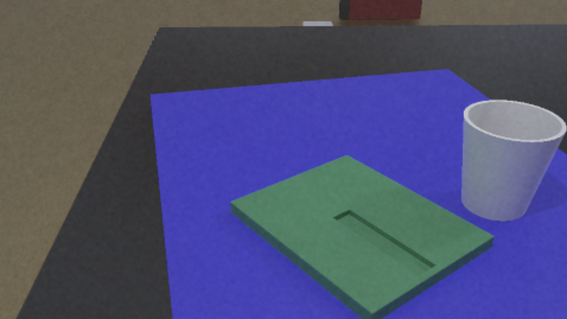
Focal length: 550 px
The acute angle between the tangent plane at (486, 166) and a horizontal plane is 82°.
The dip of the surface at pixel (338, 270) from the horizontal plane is 0°.
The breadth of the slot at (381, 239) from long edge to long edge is 2 centimeters.
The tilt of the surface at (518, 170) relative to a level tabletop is 81°.
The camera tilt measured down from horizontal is 29°.
